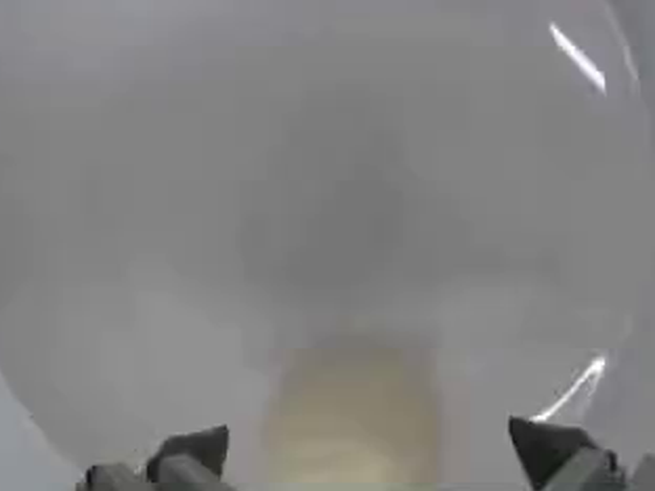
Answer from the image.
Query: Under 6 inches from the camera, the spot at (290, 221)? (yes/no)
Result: No
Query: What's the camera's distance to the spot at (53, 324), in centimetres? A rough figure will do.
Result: 28 centimetres
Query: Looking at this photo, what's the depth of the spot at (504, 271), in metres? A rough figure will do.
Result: 0.33 metres
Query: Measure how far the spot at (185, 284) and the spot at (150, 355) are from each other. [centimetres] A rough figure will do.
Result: 3 centimetres
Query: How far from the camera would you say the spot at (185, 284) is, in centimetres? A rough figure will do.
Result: 30 centimetres
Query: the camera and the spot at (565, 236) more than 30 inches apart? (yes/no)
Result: No
